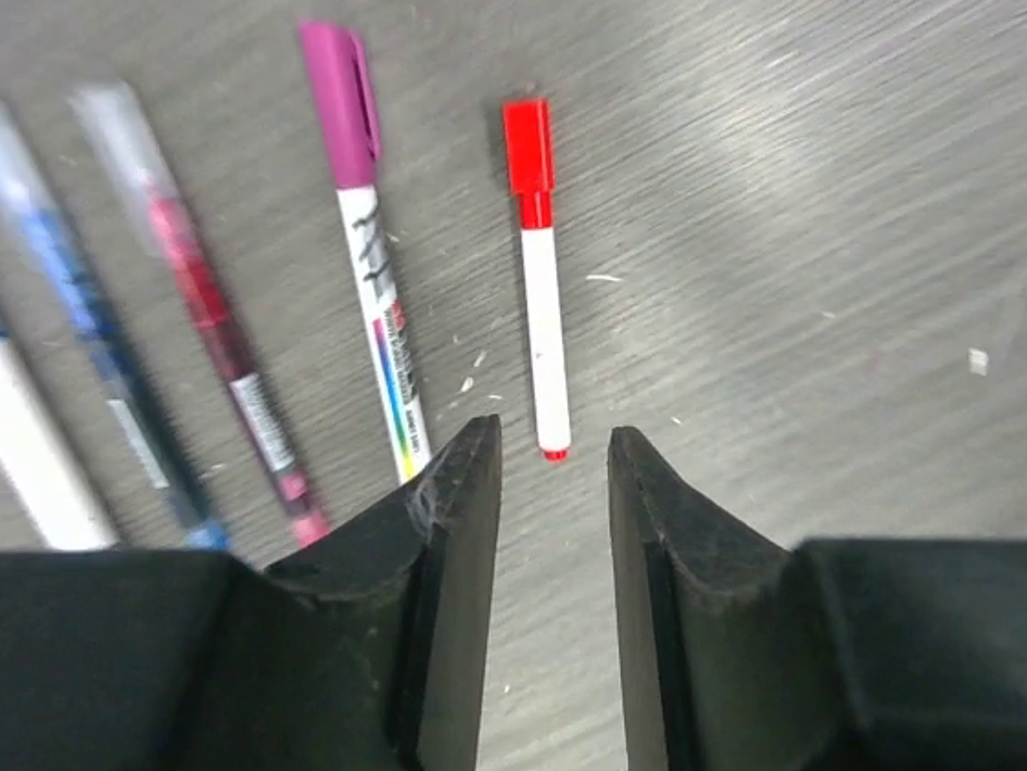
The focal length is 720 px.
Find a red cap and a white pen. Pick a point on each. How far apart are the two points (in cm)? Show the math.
Red cap: pixel (526, 116), depth ~ 18.3 cm
White pen: pixel (26, 440), depth ~ 20.3 cm
Offset across the image ~ 16.7 cm
Depth offset = 20.3 - 18.3 = 2.0 cm
Total distance = sqrt(offset across the image**2 + depth offset**2) = sqrt(16.7**2 + 2.0**2) = 16.8 cm
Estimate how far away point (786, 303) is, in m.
0.216
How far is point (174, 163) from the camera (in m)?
0.193
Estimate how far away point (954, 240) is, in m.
0.214
